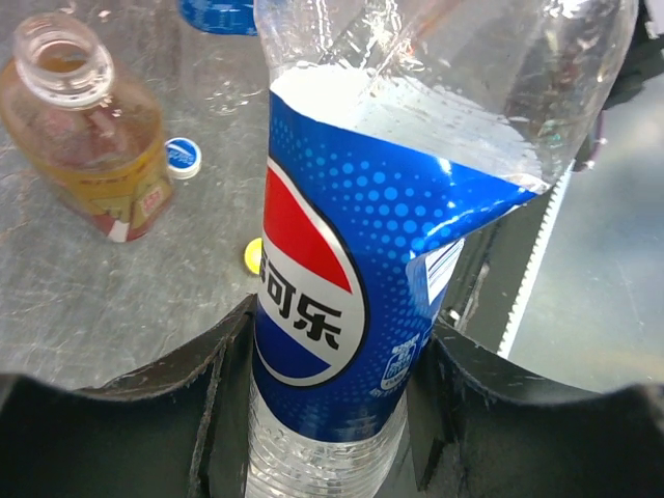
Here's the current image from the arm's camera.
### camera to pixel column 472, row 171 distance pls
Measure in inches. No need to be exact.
about 3 inches

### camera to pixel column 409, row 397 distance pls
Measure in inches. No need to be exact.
about 5 inches

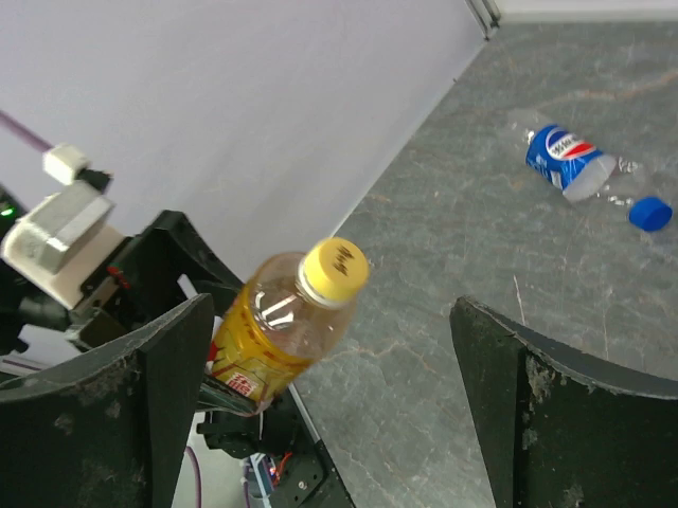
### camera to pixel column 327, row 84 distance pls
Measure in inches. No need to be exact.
about 28 inches

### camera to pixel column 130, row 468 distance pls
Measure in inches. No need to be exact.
about 4 inches

